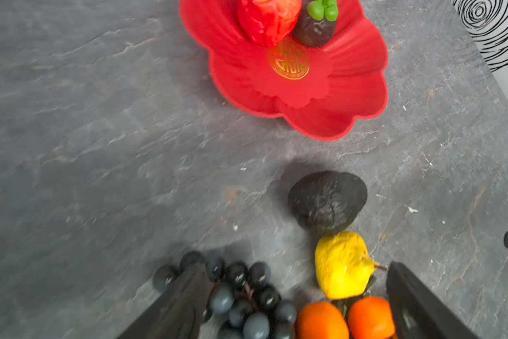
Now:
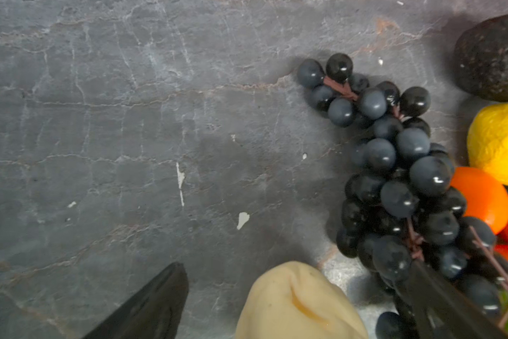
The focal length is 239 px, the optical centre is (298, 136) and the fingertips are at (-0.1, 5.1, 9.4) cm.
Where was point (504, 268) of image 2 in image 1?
out of view
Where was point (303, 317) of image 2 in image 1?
out of view
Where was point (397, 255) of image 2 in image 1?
out of view
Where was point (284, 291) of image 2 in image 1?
out of view
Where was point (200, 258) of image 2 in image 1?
out of view
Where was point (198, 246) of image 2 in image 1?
out of view
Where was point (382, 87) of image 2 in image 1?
[229, 277]
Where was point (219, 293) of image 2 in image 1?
out of view
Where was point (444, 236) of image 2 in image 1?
out of view
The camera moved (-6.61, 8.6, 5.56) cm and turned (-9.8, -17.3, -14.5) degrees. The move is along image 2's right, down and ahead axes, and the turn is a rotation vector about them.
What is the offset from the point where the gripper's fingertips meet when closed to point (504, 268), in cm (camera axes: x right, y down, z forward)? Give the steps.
Same point in image 1: out of view, so can't triangulate
Depth by eye ≈ 11.8 cm
Right of the camera ≈ 10.2 cm
Down from the camera ≈ 6.1 cm
From the fingertips = (right, down, depth) − fingertips = (10.2, 6.1, 11.8) − (-0.1, 5.1, 9.4) = (10.3, 1.0, 2.4) cm
Is that point where the fingertips would close? no
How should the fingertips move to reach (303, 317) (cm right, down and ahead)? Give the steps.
Same point in image 1: out of view, so can't triangulate
Depth by eye ≈ 10.1 cm
Right of the camera ≈ 0.2 cm
Down from the camera ≈ 7.1 cm
From the fingertips = (right, down, depth) − fingertips = (0.2, 7.1, 10.1) − (-0.1, 5.1, 9.4) = (0.3, 2.0, 0.7) cm
Is that point where the fingertips would close? no
